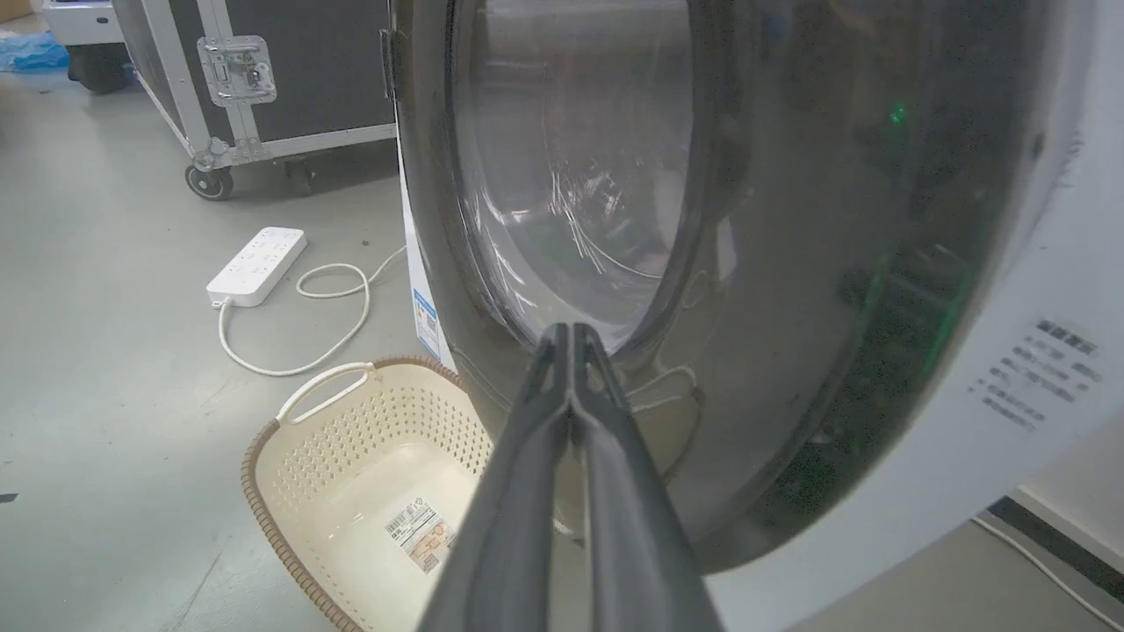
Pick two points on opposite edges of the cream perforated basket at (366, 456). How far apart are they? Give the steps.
Physical size ≈ 26.8 cm
Opposite edges: (308, 594), (409, 357)
Apparent size = √((409 − 308)² + (594 − 357)²) = 258 px
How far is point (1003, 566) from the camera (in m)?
0.59
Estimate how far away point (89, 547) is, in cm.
46.7
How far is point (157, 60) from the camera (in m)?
0.77
